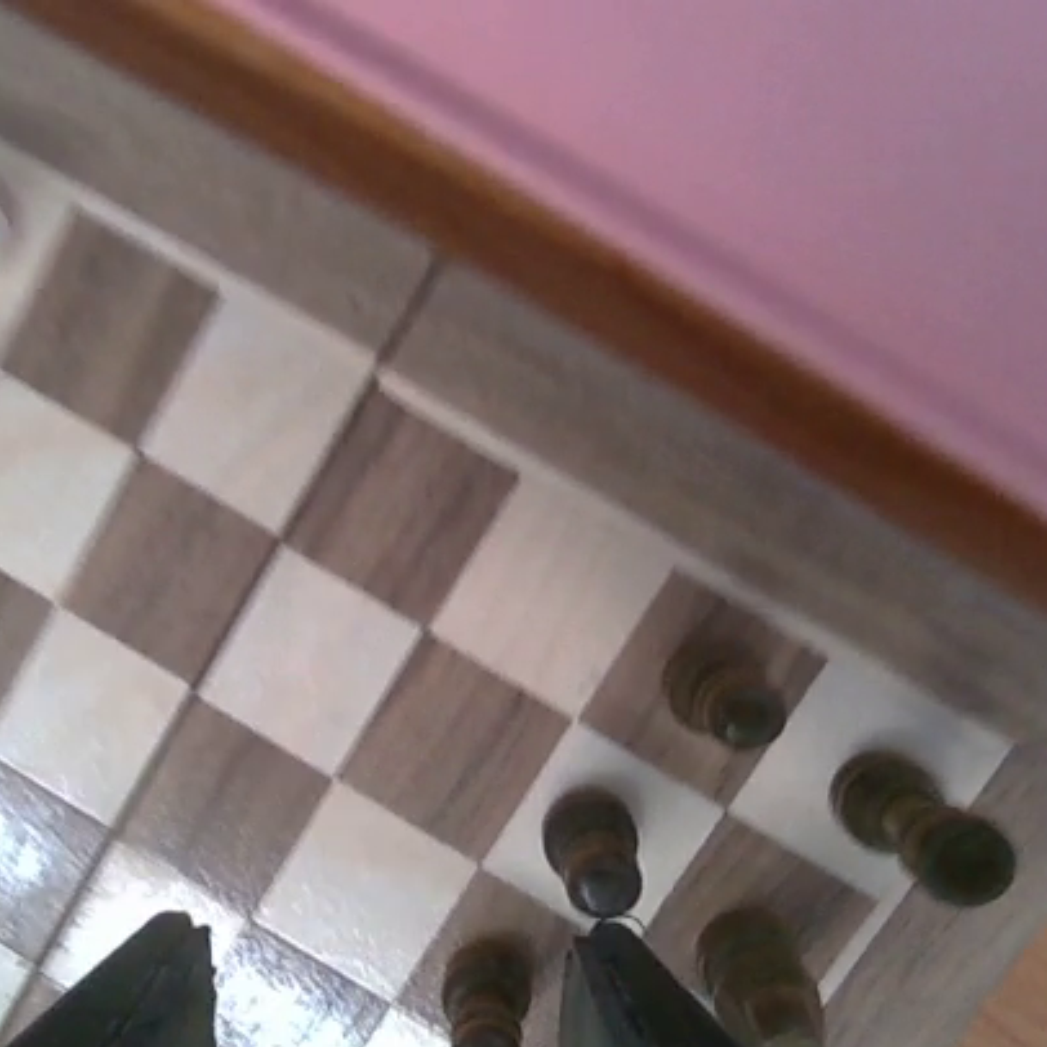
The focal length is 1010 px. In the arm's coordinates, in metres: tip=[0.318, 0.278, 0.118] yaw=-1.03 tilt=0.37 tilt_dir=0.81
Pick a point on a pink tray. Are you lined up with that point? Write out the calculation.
Pink tray: pixel (947, 199)
Spot straight below the gripper: (446, 772)
Gap right in the image: about 0.087 m
Gap up in the image: about 0.100 m
Image right, in the arm's axes = (cos(yaw), sin(yaw)) = (cos(-1.03), sin(-1.03)) = (0.515, -0.857)
Image up, in the arm's axes = (-sin(yaw), cos(yaw)) = (0.857, 0.515)
Move = gap right * image right + gap up * image up = 0.087 * (0.515, -0.857) + 0.100 * (0.857, 0.515) = (0.131, -0.023) m
Goal = tip + move = (0.318, 0.278) + (0.131, -0.023) = (0.449, 0.255) m
Length of the move = sqrt(0.131^2 + (-0.023)^2) = 0.133 m
Lined up (within 0.02 m)? 0.133 >= 0.02, so no
